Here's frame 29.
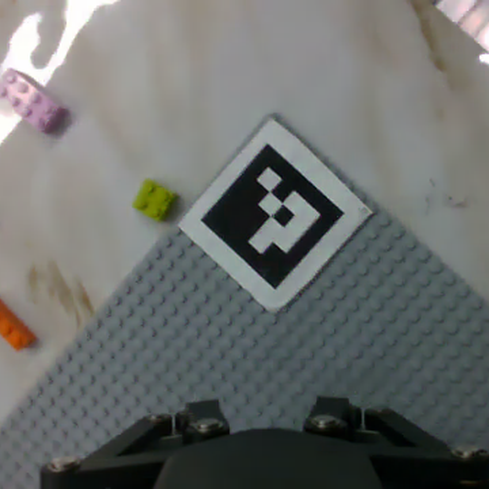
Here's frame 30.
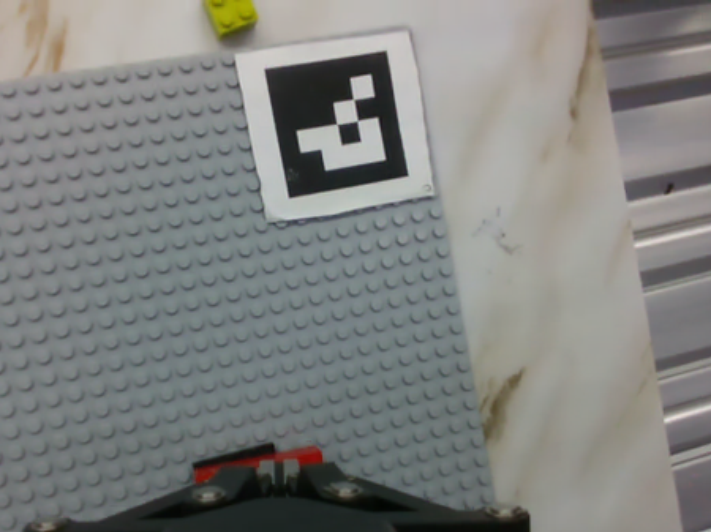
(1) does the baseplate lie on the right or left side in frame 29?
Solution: right
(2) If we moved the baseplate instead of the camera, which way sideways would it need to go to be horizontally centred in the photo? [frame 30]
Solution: right
